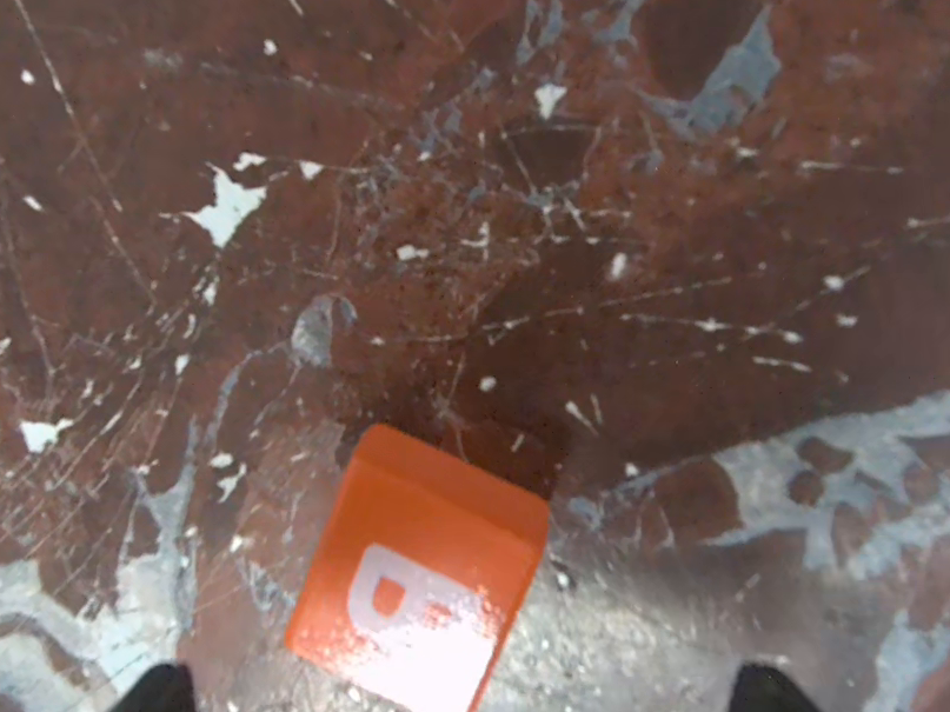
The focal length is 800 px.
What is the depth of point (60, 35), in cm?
12.5
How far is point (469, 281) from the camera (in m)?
0.121
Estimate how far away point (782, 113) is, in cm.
11.1
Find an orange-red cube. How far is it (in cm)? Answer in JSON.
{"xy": [417, 576], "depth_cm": 11.2}
